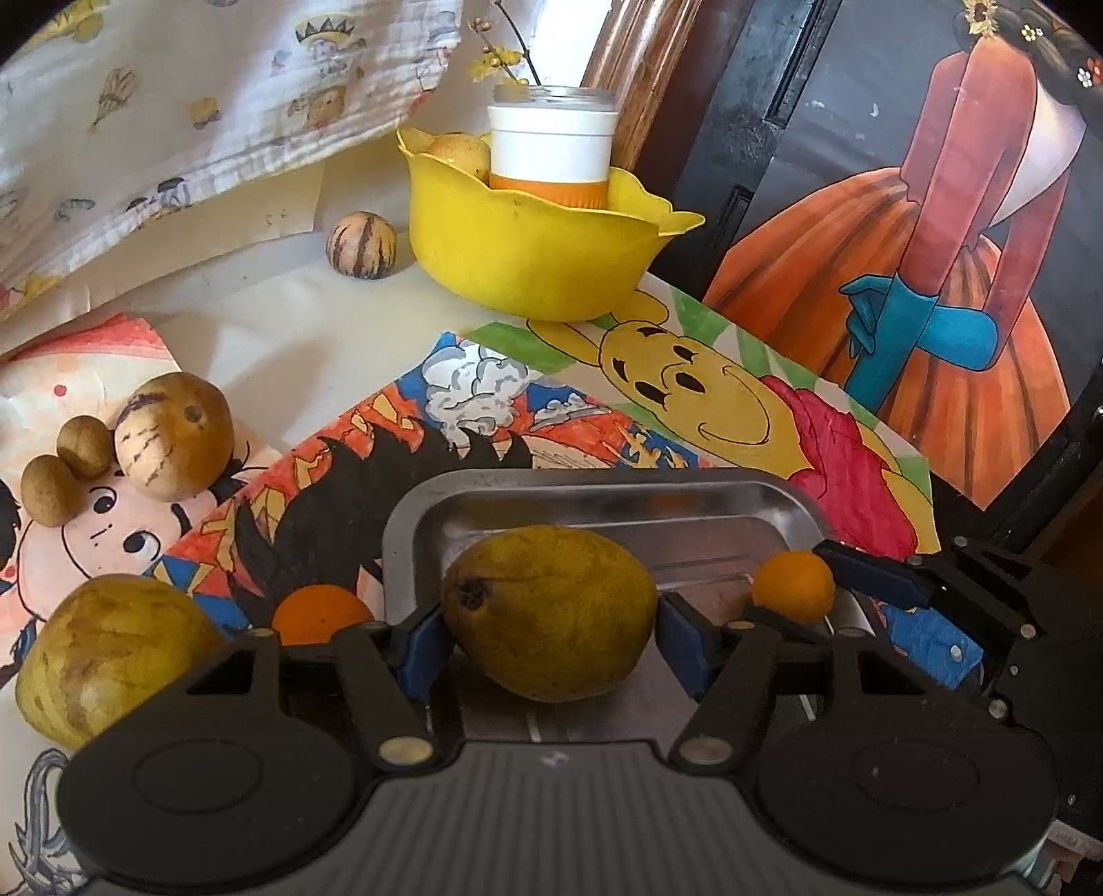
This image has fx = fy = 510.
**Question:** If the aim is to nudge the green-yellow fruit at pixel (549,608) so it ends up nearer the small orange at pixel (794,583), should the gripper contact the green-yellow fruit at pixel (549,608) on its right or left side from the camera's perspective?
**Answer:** left

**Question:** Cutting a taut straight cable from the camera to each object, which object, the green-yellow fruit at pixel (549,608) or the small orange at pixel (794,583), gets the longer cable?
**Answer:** the small orange

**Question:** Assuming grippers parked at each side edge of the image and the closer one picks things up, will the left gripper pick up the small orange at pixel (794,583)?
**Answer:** no

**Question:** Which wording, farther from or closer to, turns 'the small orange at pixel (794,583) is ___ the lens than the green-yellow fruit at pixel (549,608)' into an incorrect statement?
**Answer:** closer to

